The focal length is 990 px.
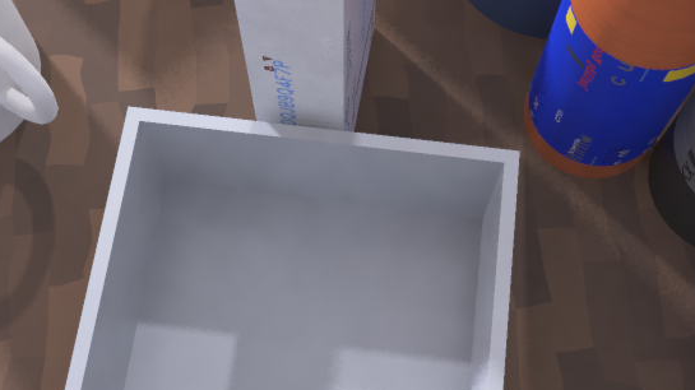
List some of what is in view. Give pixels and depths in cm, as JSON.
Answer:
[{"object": "box", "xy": [306, 4], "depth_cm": 33.3}]

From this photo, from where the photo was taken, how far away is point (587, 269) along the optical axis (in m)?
0.462

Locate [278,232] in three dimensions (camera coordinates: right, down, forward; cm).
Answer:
(-3.2, 1.8, 46.5)

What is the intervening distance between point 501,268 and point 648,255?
0.110m

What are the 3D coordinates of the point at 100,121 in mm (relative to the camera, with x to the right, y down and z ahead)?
(-123, -36, 490)

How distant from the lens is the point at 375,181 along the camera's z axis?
442 millimetres

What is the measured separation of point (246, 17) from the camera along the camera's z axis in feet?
1.141

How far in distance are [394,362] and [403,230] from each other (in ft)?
0.208

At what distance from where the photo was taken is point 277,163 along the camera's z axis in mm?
437

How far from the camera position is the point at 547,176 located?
48.0 cm

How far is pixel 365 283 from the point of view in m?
0.456

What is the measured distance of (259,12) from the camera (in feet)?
1.126

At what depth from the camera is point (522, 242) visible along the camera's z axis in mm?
467
